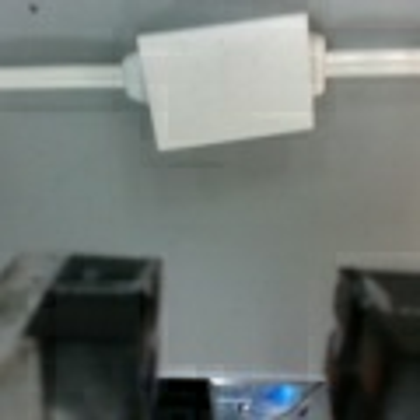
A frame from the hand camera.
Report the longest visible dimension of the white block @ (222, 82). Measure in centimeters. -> 4.4 cm, roughly.
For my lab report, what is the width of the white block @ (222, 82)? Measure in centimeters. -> I'd estimate 3.0 cm.
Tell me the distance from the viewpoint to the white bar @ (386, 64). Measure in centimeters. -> 14.8 cm, roughly.
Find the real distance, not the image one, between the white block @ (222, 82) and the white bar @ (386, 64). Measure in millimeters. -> Roughly 46 mm in a straight line.
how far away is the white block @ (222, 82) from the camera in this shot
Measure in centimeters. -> That's 14.2 cm.
